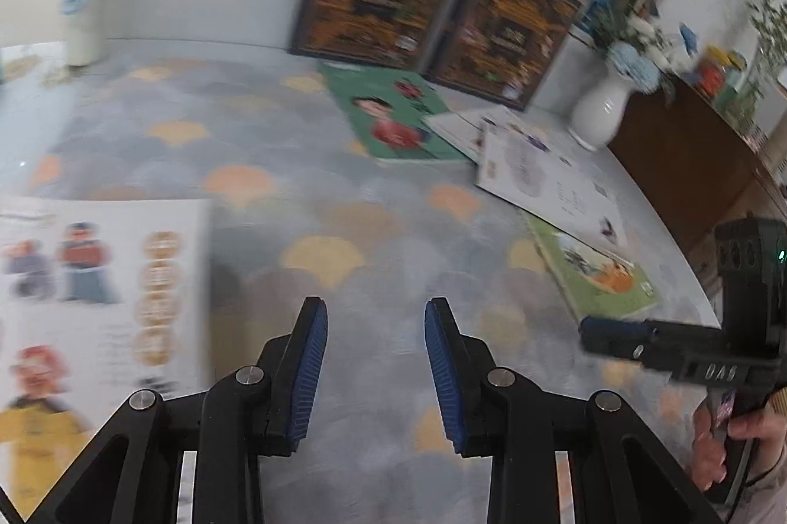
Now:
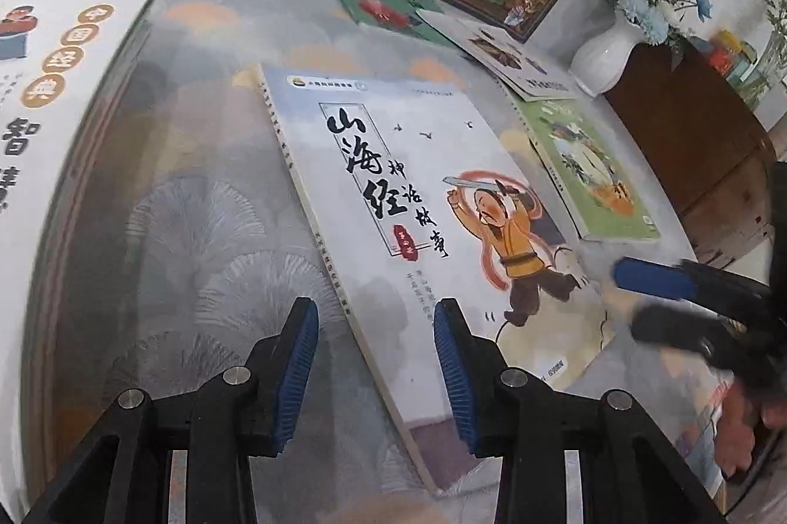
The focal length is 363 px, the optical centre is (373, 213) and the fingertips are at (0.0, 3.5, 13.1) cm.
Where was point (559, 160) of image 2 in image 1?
[561, 258]
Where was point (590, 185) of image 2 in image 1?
[592, 273]
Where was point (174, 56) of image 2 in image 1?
[228, 243]
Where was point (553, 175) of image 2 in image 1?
[556, 277]
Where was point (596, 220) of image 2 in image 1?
[596, 307]
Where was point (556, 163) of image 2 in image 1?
[559, 262]
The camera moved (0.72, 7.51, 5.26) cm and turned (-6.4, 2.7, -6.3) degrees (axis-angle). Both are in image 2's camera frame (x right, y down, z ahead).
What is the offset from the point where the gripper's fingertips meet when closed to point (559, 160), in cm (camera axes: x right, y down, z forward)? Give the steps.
In image 1: (561, 258)
Lens distortion: too large to triangulate
Depth by eye ~ 28.6 cm
Right of the camera ~ 16.3 cm
Down from the camera ~ -4.7 cm
From the fingertips = (right, down, depth) - fingertips = (16.3, -4.7, 28.6) - (0.0, 3.5, 13.1) = (16.3, -8.2, 15.5) cm
If I closed now, would that point be between the fingertips? no
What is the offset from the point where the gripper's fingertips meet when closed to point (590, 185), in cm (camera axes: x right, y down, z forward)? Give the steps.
In image 1: (592, 273)
Lens distortion: too large to triangulate
Depth by eye ~ 28.8 cm
Right of the camera ~ 19.9 cm
Down from the camera ~ -2.6 cm
From the fingertips = (right, down, depth) - fingertips = (19.9, -2.6, 28.8) - (0.0, 3.5, 13.1) = (19.9, -6.1, 15.7) cm
If I closed now, would that point be between the fingertips? no
